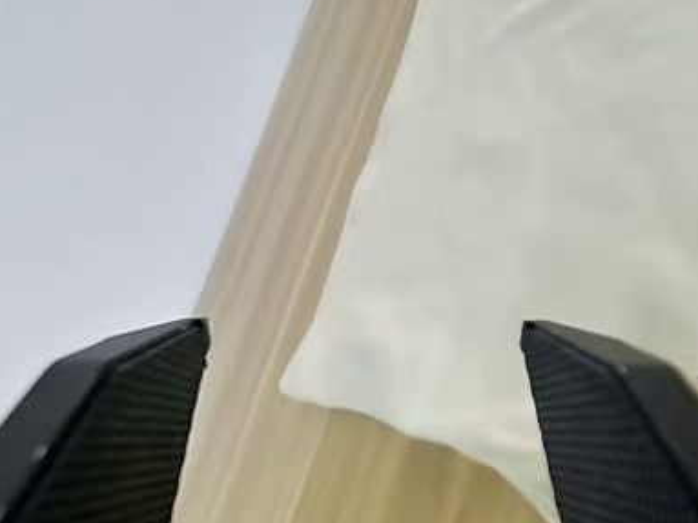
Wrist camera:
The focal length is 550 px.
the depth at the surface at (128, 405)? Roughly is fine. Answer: 0.07 m.
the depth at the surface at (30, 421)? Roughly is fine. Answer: 0.06 m.
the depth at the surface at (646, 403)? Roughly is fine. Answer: 0.06 m.
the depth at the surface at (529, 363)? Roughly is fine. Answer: 0.10 m.
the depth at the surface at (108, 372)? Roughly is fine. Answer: 0.07 m.
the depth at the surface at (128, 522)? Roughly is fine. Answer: 0.07 m.
